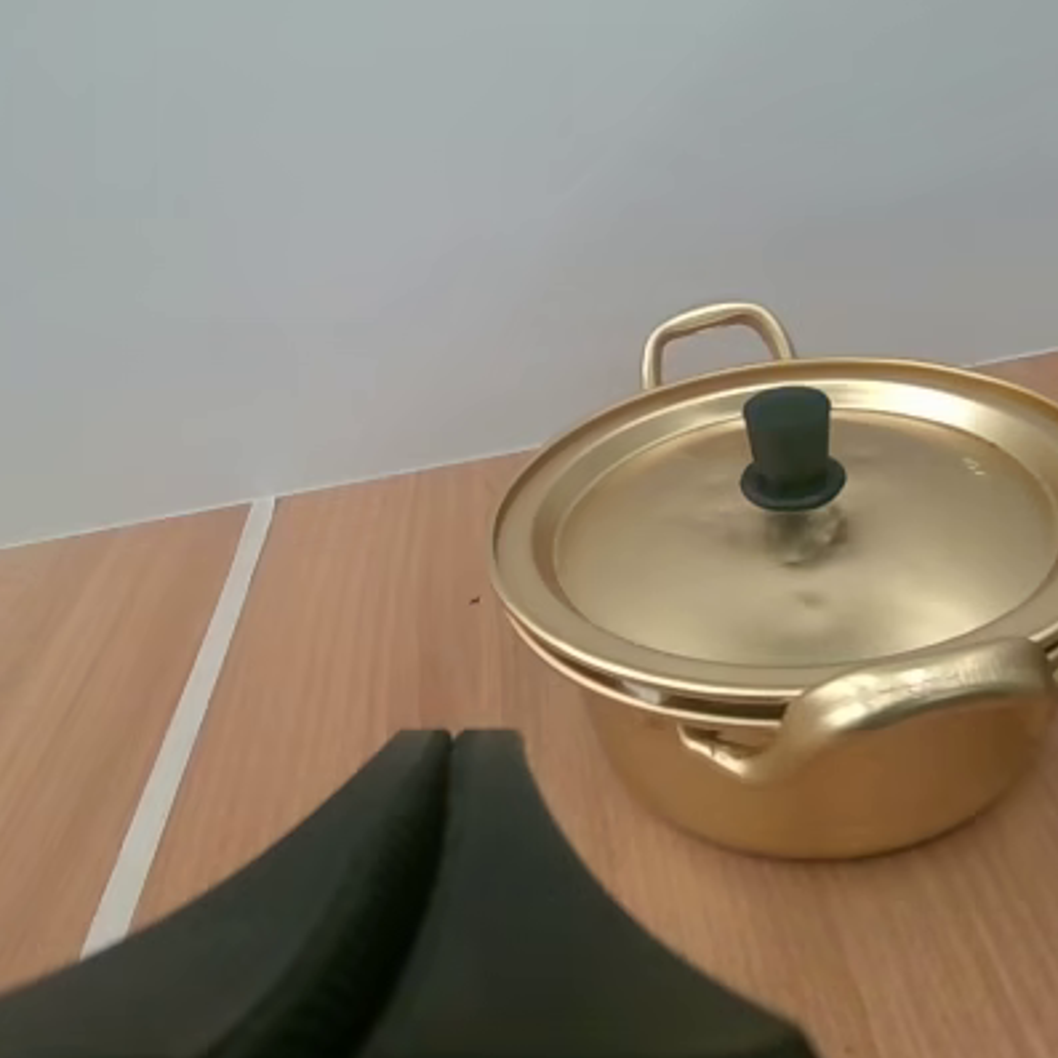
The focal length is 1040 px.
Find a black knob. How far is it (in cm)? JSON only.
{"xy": [795, 475], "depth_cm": 27.1}
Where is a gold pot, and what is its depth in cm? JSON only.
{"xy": [819, 643], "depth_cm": 23.1}
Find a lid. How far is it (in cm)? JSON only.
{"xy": [896, 510], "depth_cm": 26.8}
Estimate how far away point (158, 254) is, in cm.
44.1
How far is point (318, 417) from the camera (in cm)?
48.6
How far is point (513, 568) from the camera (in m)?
0.282
